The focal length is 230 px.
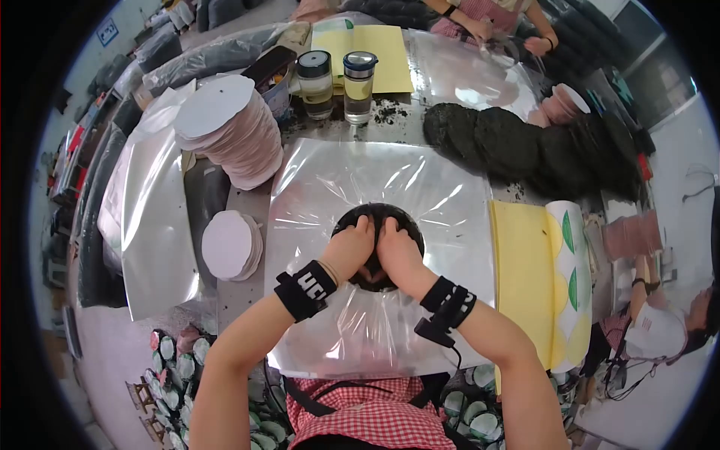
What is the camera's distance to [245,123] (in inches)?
11.10

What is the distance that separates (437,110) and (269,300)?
0.61m

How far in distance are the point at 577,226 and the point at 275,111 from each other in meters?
0.88

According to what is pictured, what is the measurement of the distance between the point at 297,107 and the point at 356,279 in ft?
1.61

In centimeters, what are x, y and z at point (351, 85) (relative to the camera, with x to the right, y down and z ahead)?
(-6.2, -33.0, 41.3)

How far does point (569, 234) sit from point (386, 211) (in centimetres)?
51.2

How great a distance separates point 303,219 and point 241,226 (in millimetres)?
138

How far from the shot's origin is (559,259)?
48.3cm

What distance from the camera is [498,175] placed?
524 mm

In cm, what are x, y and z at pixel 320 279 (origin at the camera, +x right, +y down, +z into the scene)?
(-8.9, 6.0, 33.0)

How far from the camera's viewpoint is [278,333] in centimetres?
29.2

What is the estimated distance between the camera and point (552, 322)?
47.2 centimetres

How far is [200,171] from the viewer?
44.7 centimetres

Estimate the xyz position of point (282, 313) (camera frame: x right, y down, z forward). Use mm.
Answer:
(-140, 107, 295)

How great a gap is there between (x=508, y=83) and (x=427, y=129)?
0.70 m

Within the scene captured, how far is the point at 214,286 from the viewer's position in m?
0.42

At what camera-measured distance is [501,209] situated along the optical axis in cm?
52.1

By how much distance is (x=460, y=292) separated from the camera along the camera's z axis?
0.34m
